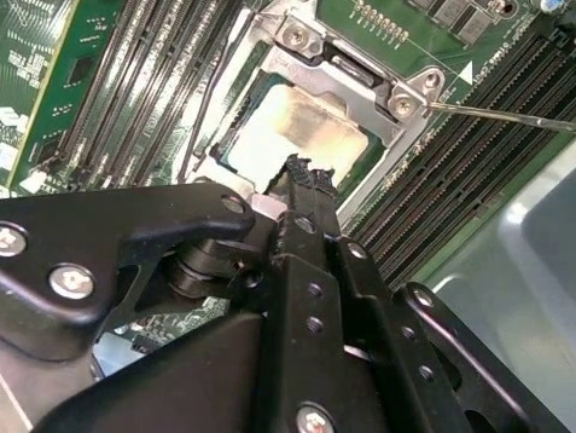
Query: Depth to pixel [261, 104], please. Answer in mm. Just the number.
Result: 172
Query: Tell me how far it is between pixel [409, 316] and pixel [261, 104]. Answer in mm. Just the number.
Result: 99
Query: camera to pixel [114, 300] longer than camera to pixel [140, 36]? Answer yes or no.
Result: No
